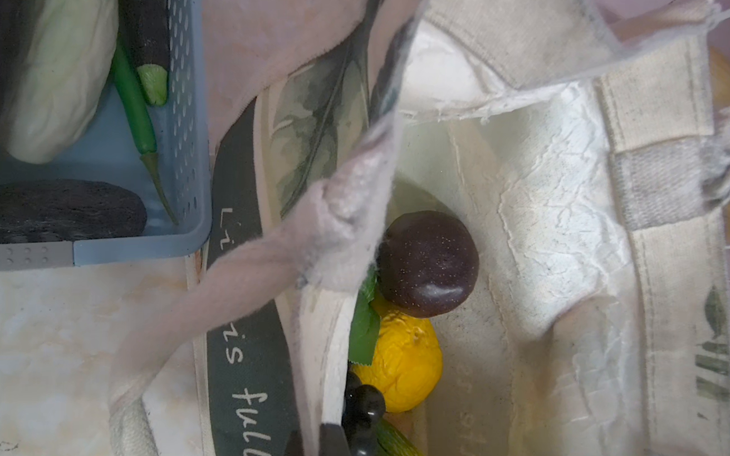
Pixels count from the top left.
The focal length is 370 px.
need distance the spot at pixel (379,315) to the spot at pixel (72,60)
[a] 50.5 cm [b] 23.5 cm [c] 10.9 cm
[b]
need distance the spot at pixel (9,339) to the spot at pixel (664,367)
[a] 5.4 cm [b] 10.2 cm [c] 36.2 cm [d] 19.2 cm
[c]
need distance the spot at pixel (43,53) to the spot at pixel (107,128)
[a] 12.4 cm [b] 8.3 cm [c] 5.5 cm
[c]
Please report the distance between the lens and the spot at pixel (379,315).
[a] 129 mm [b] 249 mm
[b]
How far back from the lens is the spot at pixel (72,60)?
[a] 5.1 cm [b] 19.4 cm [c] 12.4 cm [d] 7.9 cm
[b]
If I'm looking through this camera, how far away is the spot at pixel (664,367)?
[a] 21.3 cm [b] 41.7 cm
[a]
